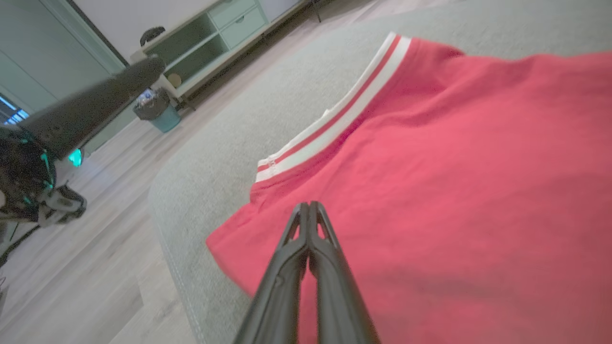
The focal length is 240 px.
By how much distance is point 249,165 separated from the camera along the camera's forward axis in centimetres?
26.4

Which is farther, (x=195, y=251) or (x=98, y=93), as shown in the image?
(x=195, y=251)

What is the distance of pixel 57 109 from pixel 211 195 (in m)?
0.167

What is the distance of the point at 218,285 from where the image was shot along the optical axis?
0.624 ft

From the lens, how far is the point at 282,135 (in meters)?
0.267

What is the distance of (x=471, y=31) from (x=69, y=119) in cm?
33.8

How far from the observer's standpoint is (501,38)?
7.86 inches

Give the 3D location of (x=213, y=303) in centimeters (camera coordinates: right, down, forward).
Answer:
(-7.2, 8.8, 18.3)

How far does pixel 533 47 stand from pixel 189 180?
15.24 inches

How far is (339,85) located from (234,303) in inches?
10.08

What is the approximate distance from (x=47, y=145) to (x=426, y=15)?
445 millimetres

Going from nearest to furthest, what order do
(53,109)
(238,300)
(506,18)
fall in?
1. (53,109)
2. (238,300)
3. (506,18)

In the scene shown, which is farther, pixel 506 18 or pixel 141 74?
pixel 506 18

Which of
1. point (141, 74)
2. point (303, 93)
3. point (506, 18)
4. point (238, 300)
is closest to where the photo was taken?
point (141, 74)

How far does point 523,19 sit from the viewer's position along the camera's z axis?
0.685 ft

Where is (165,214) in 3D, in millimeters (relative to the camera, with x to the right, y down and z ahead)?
(-187, 31, 309)

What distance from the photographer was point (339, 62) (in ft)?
1.135

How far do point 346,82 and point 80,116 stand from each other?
24.6 centimetres

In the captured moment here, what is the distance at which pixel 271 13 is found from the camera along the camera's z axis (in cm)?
198.2

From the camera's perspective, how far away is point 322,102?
0.906 ft

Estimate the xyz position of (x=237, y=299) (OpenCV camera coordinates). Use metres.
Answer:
(-0.050, 0.079, 0.171)

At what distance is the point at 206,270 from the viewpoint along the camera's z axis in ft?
0.683

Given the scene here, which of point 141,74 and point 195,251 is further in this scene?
point 195,251
